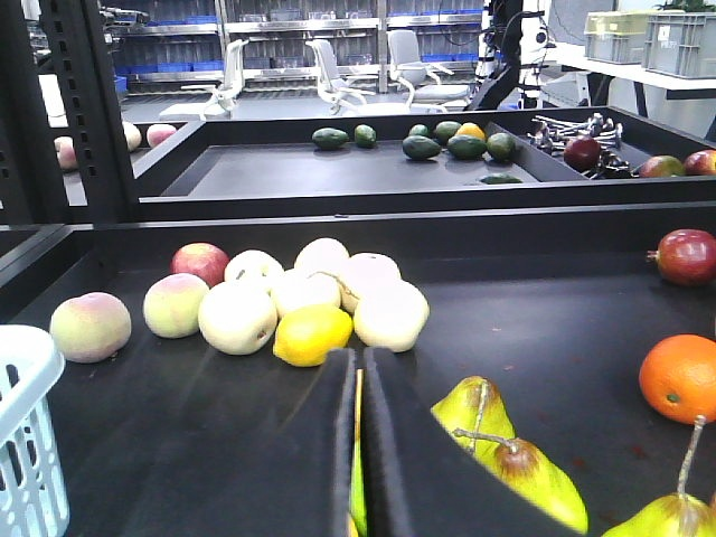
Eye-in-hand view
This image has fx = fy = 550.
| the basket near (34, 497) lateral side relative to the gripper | Left. |
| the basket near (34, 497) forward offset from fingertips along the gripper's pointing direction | 18.5 centimeters. |
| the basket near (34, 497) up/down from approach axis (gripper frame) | Down by 21.1 centimeters. |
